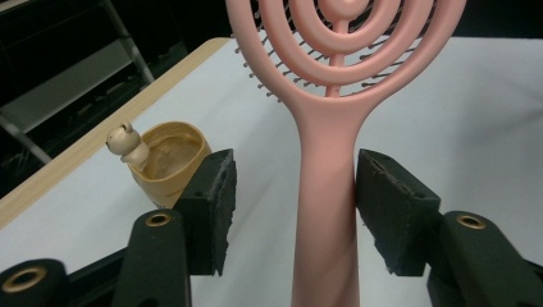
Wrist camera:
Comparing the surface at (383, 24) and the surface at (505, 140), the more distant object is the surface at (505, 140).
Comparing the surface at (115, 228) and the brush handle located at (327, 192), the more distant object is the surface at (115, 228).
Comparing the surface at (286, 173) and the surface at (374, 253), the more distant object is the surface at (286, 173).
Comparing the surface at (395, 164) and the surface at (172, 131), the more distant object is the surface at (172, 131).
